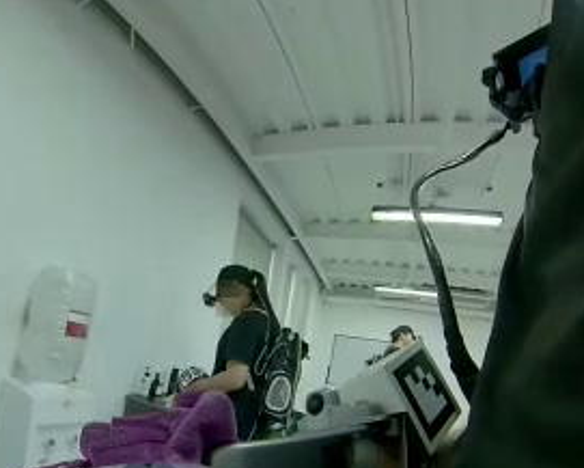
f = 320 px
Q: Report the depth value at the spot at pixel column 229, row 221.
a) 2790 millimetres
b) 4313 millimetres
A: a
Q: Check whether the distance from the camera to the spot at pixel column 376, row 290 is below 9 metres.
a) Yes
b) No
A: a
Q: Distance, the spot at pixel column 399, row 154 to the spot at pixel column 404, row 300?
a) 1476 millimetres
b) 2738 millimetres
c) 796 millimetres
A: b
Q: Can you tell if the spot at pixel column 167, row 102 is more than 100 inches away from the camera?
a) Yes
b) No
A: b
